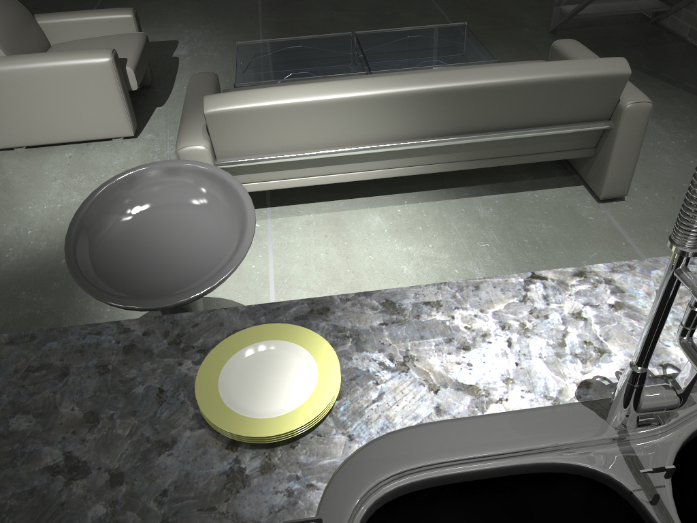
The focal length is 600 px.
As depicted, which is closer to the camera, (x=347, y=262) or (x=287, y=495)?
(x=287, y=495)

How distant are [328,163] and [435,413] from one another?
2007mm

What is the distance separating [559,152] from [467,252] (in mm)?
702

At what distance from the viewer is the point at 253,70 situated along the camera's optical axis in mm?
3827

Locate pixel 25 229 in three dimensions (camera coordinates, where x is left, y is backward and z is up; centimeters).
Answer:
(161, -301, 16)

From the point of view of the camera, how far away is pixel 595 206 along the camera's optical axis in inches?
116

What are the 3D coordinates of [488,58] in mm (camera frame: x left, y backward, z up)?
(-885, -3818, 1285)

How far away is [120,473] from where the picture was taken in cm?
82

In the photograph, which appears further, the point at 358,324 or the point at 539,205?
the point at 539,205

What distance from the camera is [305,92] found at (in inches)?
96.4

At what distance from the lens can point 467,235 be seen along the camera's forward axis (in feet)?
9.24

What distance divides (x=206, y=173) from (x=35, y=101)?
247 centimetres

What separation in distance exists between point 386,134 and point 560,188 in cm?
104

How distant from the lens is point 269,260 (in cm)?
273

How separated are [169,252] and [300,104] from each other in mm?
1164

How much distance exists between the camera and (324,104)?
8.07 feet

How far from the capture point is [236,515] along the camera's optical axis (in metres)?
0.77

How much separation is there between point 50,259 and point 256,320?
7.11 ft

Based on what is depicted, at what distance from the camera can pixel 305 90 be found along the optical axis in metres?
2.45

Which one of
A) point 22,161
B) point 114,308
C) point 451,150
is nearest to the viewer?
point 114,308

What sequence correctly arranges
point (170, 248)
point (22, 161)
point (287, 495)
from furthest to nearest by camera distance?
1. point (22, 161)
2. point (170, 248)
3. point (287, 495)

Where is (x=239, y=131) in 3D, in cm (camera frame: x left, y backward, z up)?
(45, -252, 54)

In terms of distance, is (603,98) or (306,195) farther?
(306,195)
